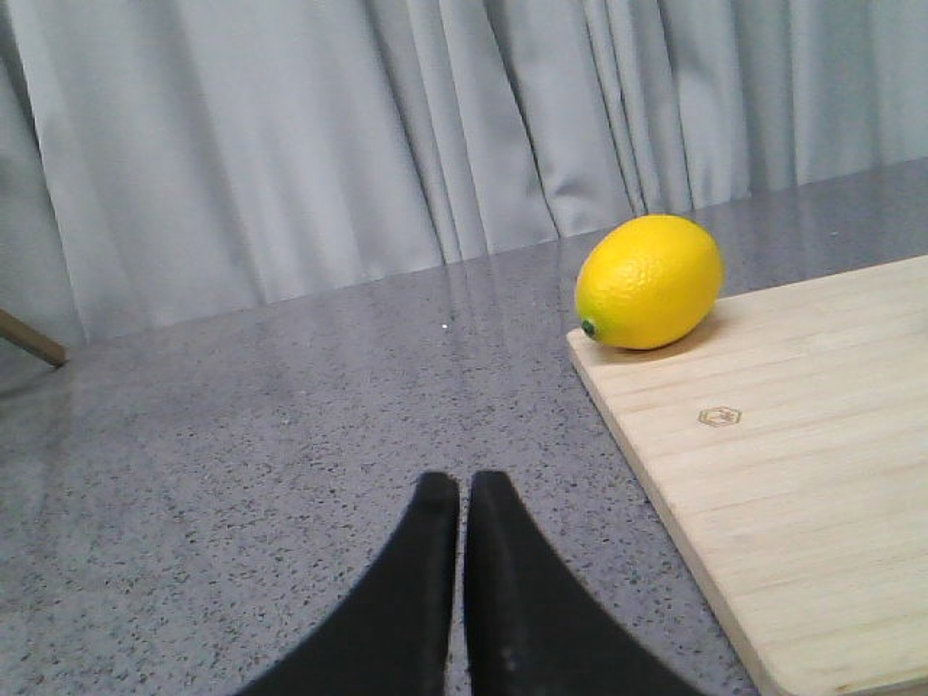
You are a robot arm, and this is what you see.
What's the fingertip-to-target distance if the target is the lemon (centimetres)? Round it.
Around 26 cm
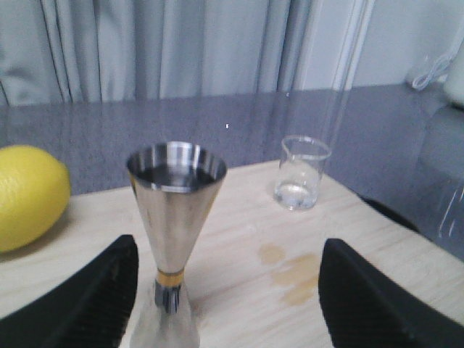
What's the fingertip-to-target distance if the target is the lemon (centimetres)? Round it.
Around 19 cm
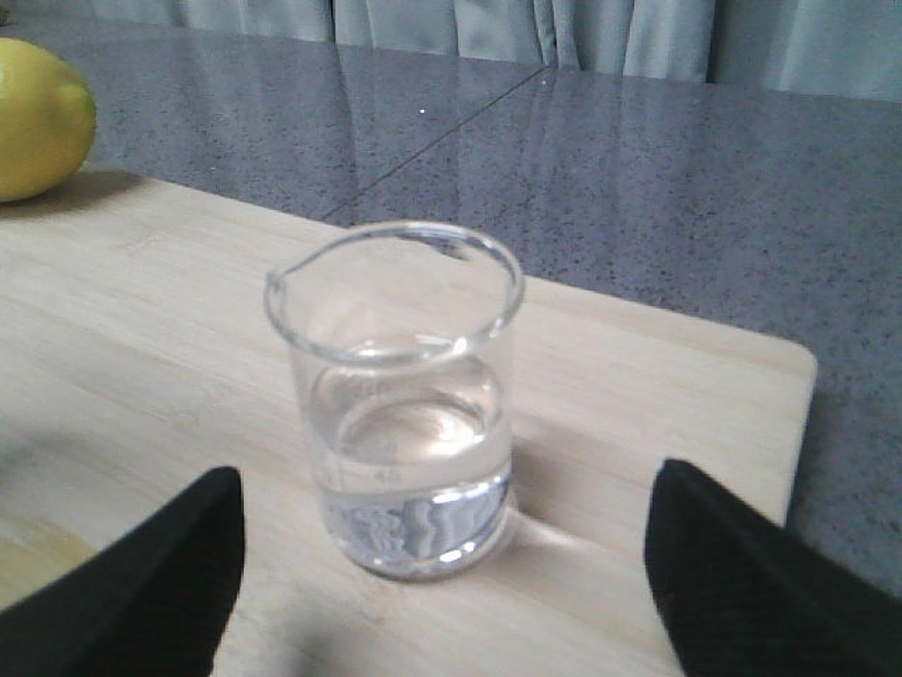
What's the fingertip-to-target distance if the target is the lemon (centimetres)? Round it.
Around 26 cm
